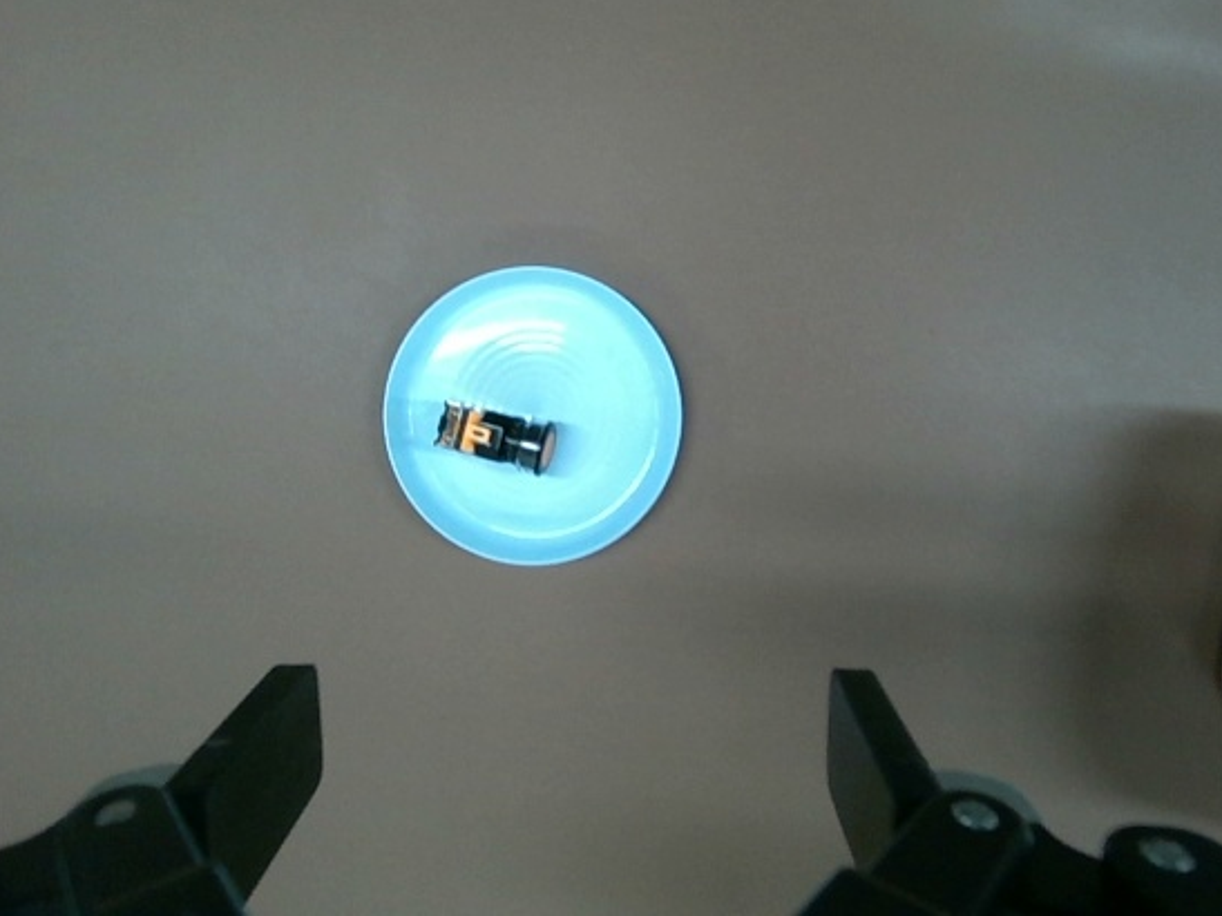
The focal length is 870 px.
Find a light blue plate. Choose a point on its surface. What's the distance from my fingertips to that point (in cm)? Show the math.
Where the fingertips would meet: at (573, 716), depth ≈ 16.4 cm
Light blue plate: at (543, 345), depth ≈ 55.0 cm
Forward = object depth − fingertip depth = 55.0 − 16.4 = 38.6 cm
Right of the fingertips ≈ -4.3 cm
Down from the fingertips ≈ -9.0 cm
Distance = √(forward² + right² + down²) = √(38.6² + (-4.3)² + (-9.0)²) = 39.9 cm
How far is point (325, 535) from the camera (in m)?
0.557
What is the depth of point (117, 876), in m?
0.090
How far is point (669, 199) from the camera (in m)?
0.554
